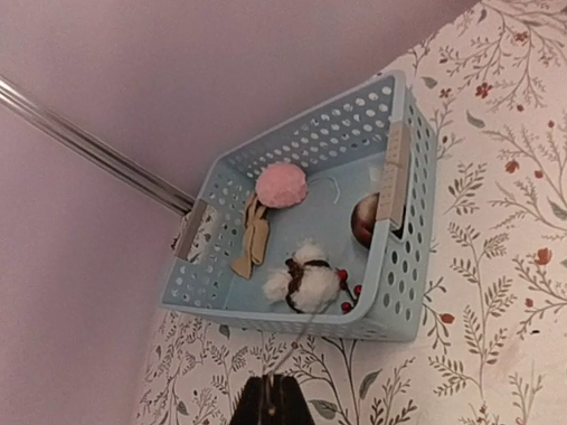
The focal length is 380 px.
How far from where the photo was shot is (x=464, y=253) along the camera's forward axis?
26.2 cm

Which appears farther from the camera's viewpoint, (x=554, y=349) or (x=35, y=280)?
(x=35, y=280)

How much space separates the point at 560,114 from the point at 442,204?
0.13m

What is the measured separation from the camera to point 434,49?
401mm

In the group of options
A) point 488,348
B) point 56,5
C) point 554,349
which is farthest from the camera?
point 56,5

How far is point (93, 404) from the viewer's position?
473mm

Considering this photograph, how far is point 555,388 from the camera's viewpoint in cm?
16.7

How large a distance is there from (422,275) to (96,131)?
0.61m

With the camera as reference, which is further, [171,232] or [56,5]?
[171,232]

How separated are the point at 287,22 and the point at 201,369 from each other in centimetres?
46.5

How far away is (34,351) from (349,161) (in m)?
0.50

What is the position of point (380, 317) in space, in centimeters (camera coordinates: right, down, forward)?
(5.9, 6.4, 22.2)

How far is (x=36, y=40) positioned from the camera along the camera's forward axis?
0.49 metres

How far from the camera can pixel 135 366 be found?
21.75 inches

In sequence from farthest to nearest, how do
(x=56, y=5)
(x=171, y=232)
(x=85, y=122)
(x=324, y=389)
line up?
(x=171, y=232) → (x=85, y=122) → (x=56, y=5) → (x=324, y=389)

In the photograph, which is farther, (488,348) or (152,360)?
(152,360)

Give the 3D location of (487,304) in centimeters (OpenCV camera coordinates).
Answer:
(13.8, 6.3, 23.0)

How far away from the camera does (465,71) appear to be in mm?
347

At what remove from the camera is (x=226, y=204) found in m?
0.49

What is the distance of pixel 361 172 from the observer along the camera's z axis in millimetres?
390

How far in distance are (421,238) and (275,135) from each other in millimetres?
208

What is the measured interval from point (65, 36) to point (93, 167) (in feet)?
0.84

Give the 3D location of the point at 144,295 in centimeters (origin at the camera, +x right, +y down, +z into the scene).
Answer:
(-24.1, 14.7, 62.6)
